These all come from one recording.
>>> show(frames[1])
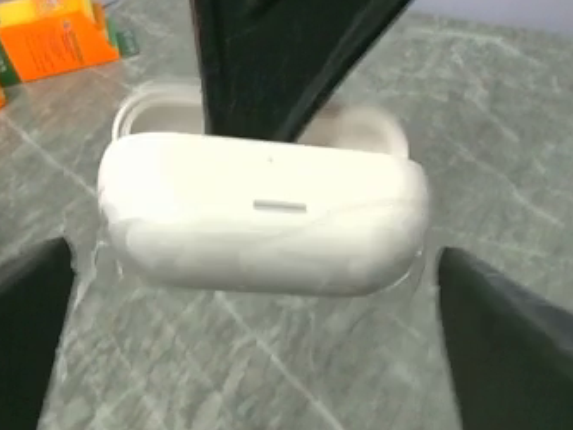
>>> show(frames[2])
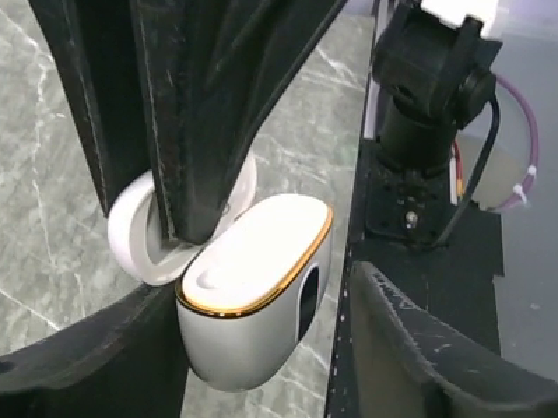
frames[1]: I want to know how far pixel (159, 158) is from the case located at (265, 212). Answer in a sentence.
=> The direct distance between pixel (159, 158) and the case located at (265, 212) works out to 0.9 inches.
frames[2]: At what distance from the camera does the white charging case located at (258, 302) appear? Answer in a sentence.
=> From the lens, the white charging case located at (258, 302) is about 4.3 inches away.
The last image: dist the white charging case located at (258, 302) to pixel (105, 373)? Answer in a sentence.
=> Going straight from the white charging case located at (258, 302) to pixel (105, 373) covers 1.4 inches.
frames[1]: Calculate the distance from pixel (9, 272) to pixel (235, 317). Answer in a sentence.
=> distance from pixel (9, 272) to pixel (235, 317) is roughly 12.8 inches
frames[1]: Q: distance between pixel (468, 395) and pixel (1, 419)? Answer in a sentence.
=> Measured in 3D, the distance from pixel (468, 395) to pixel (1, 419) is 3.0 inches.
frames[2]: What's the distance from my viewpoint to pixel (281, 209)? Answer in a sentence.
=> The depth of pixel (281, 209) is 5.4 inches.
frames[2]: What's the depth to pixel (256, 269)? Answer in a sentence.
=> The depth at pixel (256, 269) is 4.6 inches.
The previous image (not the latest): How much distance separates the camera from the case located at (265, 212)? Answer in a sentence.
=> The z-distance from the camera to the case located at (265, 212) is 4.9 inches.
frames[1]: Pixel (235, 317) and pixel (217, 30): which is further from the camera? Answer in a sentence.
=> Of pixel (235, 317) and pixel (217, 30), the camera is farther from pixel (235, 317).
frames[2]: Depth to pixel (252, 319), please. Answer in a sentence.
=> Seen from the camera, pixel (252, 319) lies at a depth of 4.3 inches.
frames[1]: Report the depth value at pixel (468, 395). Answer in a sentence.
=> The image puts pixel (468, 395) at a depth of 4.6 inches.
